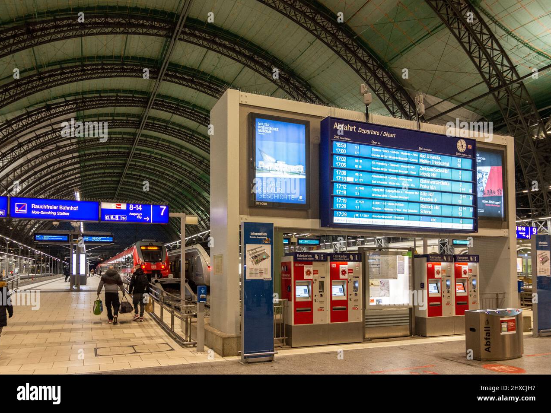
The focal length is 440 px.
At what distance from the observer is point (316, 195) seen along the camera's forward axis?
411 inches

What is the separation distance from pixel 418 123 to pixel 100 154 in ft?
127

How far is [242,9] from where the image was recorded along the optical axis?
2331cm

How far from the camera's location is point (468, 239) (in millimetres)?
12906

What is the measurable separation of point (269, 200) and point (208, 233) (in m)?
37.4

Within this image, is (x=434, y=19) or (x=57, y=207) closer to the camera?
(x=57, y=207)

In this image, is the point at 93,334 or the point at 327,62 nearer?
the point at 93,334

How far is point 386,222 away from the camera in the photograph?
10707mm

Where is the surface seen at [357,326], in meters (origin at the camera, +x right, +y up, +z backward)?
(1.92, -2.81, -10.32)

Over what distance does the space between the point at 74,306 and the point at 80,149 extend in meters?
28.8

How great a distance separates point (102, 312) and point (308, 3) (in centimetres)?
1681

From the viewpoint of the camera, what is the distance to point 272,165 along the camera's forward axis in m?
9.79

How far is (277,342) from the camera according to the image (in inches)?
386

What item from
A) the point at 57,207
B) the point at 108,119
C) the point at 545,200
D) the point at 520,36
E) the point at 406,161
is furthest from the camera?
the point at 108,119

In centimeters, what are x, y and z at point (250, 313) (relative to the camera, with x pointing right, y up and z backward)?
(-48, -204, -839)

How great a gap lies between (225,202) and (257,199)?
0.70m

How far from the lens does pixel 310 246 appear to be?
45.2m

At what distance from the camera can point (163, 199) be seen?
64.6 meters

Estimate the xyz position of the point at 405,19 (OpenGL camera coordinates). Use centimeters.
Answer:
(599, 861, -2035)

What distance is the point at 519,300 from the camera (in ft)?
42.1

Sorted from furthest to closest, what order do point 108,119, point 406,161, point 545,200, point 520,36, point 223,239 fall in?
point 108,119, point 545,200, point 520,36, point 406,161, point 223,239

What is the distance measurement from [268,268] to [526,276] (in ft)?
79.7

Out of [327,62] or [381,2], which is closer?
[381,2]
